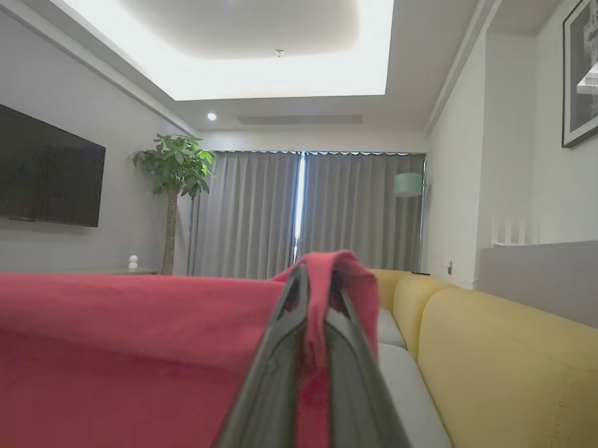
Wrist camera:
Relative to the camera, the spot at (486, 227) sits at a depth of 5.4 ft.
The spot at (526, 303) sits 3.6 ft from the camera.
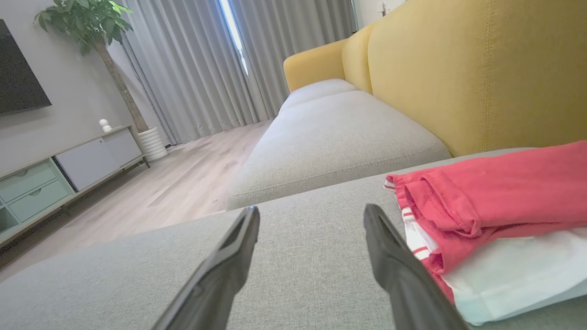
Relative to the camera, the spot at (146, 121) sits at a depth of 11.5 ft.
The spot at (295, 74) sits 8.9 ft from the camera.
